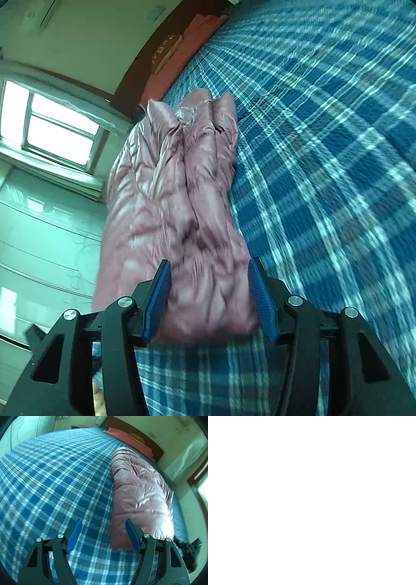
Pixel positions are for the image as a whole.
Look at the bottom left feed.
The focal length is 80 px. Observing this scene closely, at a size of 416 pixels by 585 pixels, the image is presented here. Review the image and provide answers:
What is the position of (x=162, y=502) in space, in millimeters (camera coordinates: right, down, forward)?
(147, 3, 164)

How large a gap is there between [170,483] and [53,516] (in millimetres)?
1416

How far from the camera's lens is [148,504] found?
138 mm

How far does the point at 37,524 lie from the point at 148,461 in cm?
124.5

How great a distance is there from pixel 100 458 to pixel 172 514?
1.204 feet

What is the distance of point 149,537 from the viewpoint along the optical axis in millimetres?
67

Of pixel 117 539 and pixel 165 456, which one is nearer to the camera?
pixel 117 539

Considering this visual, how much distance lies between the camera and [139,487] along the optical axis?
0.526 ft

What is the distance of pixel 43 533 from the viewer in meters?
0.102

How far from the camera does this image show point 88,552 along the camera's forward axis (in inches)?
4.79

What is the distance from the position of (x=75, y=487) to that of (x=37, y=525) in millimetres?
119

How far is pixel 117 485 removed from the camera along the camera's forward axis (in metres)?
0.174

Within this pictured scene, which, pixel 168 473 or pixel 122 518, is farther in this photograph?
pixel 168 473

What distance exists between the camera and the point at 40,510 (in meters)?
0.117

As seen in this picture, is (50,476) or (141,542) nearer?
(141,542)

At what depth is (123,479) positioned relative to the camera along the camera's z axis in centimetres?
17.1

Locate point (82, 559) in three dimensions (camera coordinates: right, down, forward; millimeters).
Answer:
(-38, 100, 110)
